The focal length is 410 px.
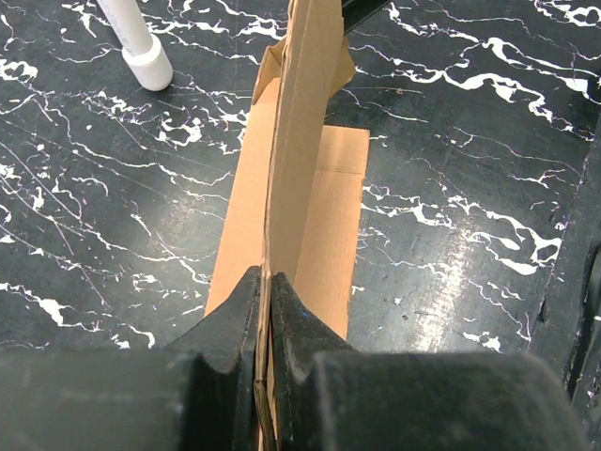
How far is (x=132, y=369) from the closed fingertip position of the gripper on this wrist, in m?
0.118

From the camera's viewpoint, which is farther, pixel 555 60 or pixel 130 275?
pixel 555 60

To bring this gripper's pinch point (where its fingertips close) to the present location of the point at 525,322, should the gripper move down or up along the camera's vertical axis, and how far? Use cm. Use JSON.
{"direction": "down", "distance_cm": 5.3}

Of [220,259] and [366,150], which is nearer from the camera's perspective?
[220,259]

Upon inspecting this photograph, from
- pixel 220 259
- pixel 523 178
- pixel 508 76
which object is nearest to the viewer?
pixel 220 259

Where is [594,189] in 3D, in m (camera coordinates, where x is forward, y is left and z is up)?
(0.342, -0.237, 0.029)

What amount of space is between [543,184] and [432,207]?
92 millimetres

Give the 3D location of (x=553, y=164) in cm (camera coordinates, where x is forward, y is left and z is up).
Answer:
(34.8, -20.9, 5.0)

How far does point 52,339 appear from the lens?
1.017ft

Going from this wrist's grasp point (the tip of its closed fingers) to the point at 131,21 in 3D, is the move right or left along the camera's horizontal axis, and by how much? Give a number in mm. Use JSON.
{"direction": "left", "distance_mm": 116}

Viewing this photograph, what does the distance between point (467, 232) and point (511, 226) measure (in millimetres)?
35

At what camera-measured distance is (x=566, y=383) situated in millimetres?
301

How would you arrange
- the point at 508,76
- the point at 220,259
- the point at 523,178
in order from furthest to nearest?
the point at 508,76 > the point at 523,178 > the point at 220,259

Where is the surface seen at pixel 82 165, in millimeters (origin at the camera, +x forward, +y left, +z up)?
(357, 200, 54)

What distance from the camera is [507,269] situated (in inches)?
12.67

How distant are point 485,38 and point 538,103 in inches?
3.16

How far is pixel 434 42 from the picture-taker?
1.274 feet

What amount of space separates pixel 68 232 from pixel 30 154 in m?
0.092

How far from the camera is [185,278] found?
0.324 m

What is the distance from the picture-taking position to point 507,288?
0.317 meters

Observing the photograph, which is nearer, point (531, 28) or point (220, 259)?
point (220, 259)

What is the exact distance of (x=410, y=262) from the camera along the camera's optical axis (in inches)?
12.79

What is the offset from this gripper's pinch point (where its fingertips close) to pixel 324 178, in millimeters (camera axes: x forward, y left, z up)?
(193, -32, 59)

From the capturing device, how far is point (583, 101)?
14.39 inches

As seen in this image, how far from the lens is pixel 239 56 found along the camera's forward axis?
38.9 centimetres

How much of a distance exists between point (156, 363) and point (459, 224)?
332 mm

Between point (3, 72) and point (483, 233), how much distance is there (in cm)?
48.0
